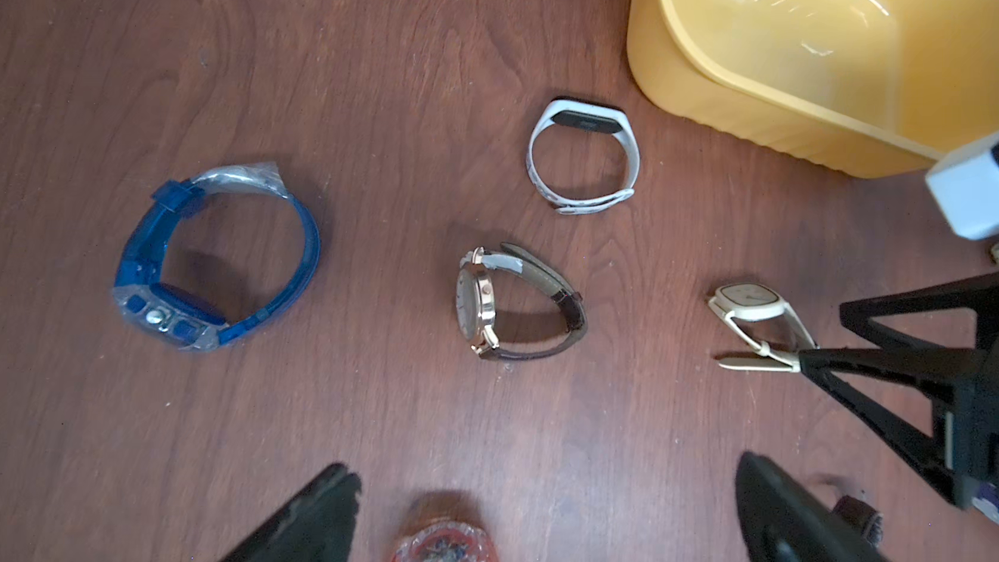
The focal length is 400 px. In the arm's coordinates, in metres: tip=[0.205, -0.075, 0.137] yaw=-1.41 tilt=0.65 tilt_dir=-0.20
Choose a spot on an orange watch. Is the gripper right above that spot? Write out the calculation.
Orange watch: at (444, 557)
Going straight down, the gripper lands at: (493, 371)
Gap right in the image ≈ -0.023 m
Gap up in the image ≈ -0.072 m
Image right, in the arm's axes = (cos(yaw), sin(yaw)) = (cos(-1.41), sin(-1.41)) = (0.160, -0.987)
Image up, in the arm's axes = (-sin(yaw), cos(yaw)) = (0.987, 0.160)
Move = gap right × image right + gap up × image up = -0.023 × (0.160, -0.987) + (-0.072) × (0.987, 0.160) = (-0.075, 0.011) m
Target = tip + move = (0.205, -0.075) + (-0.075, 0.011) = (0.130, -0.064) m
Distance to move = √((-0.075)² + 0.011²) = 0.076 m
Lined up (within 0.02 m)? 0.076 ≥ 0.02, so no
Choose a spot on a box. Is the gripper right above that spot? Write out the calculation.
Box: at (793, 31)
Going straight down, the gripper lands at: (493, 371)
Gap right in the image ≈ 0.217 m
Gap up in the image ≈ 0.217 m
Image right, in the arm's axes = (cos(yaw), sin(yaw)) = (cos(-1.41), sin(-1.41)) = (0.160, -0.987)
Image up, in the arm's axes = (-sin(yaw), cos(yaw)) = (0.987, 0.160)
Move = gap right × image right + gap up × image up = 0.217 × (0.160, -0.987) + 0.217 × (0.987, 0.160) = (0.249, -0.179) m
Target = tip + move = (0.205, -0.075) + (0.249, -0.179) = (0.454, -0.254) m
Distance to move = √(0.249² + (-0.179)²) = 0.307 m
Lined up (within 0.02 m)? 0.307 ≥ 0.02, so no
